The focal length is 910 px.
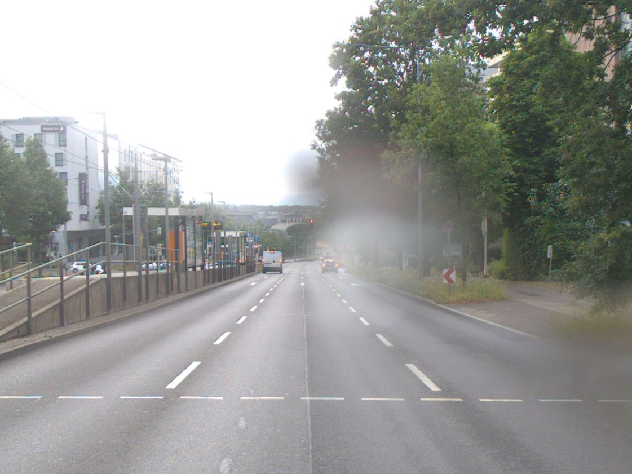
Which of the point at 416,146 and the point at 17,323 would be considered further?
the point at 416,146

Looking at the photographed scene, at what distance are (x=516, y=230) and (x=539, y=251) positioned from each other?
2429mm

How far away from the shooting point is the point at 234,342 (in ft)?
57.7

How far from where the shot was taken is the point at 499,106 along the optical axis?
2065 inches

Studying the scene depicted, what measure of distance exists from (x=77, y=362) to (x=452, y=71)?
25.6 metres

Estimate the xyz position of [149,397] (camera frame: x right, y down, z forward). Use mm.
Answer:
(-1919, 1767, 10487)

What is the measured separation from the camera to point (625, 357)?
14195mm

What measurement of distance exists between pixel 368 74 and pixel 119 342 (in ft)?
94.2

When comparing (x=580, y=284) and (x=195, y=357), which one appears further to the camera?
(x=580, y=284)

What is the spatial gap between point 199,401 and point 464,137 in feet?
90.2

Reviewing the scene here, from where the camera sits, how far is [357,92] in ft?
142

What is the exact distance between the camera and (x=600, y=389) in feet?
37.3

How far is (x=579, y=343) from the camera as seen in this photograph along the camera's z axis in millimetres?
16413

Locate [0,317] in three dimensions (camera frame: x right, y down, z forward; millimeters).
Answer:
(-6215, 1503, 17964)

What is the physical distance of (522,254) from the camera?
50891 mm

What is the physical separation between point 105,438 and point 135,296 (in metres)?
20.5

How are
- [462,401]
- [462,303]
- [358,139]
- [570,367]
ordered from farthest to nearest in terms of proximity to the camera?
[358,139] → [462,303] → [570,367] → [462,401]

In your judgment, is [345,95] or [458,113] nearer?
[458,113]

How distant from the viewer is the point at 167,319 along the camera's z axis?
80.0ft

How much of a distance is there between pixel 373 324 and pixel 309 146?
83.3ft

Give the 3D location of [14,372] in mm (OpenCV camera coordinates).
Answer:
(-4214, 1811, 12697)

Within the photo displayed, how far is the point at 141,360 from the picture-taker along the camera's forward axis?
14276 mm

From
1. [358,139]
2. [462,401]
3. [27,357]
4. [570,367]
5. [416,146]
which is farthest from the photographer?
[358,139]
